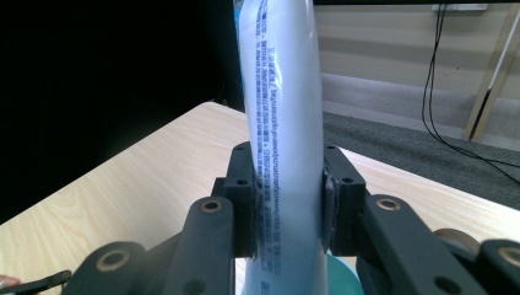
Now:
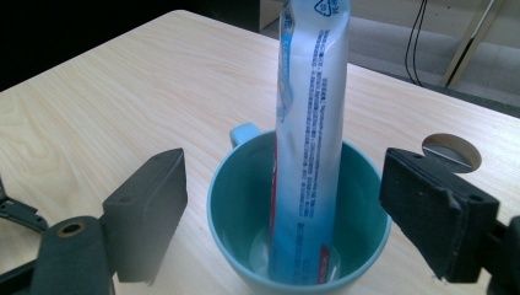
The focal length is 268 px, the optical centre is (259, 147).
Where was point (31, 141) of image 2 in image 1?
[88, 235]
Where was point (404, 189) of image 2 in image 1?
on the gripper
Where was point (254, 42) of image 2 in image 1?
hidden
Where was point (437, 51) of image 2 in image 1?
[453, 106]
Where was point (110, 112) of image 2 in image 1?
[153, 205]
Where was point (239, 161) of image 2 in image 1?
hidden
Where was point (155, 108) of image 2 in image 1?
[189, 202]
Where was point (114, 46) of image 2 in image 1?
[155, 139]
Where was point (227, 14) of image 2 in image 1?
hidden
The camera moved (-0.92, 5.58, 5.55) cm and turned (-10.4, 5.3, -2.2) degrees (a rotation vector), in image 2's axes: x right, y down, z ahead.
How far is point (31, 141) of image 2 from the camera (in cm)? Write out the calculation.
Match in image 1: (88, 235)
Lens distortion: small
Without the rotation = (88, 235) rotated by (10.4, -5.3, 2.2) degrees = (56, 180)
Shift in y = 180 - 141 = 39 px
Pixels from centre = 180 - 147 = 33 px
Depth = (focal length * move down - pixels from centre * move ahead) / shift = (268 * 5.58 - 33 * 5.55) / 39 = (1495.44 - 183.15) / 39 = 1312.29 / 39 = 33.6 cm
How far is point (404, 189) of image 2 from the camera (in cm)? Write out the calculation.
Match in image 1: it moves with the camera, so can't triangulate
Depth by eye ~ 8.4 cm
